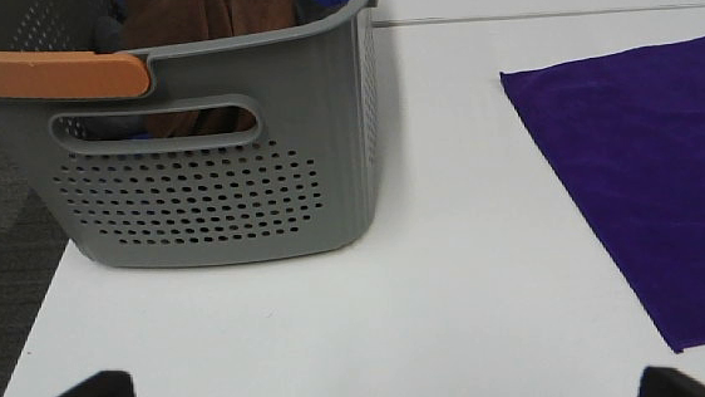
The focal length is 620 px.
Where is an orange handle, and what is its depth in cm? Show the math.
Location: (63, 76)
Edge pixels: (69, 52), (69, 99)
Span in the image = 99 - 52 = 47 px
Physical span ~ 2.4 cm
Distance from the camera = focal length * physical span / span in the image = 620 * 2.4 / 47 = 31.7 cm
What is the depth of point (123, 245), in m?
0.432
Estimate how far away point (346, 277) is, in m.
0.443
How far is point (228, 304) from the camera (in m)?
0.434
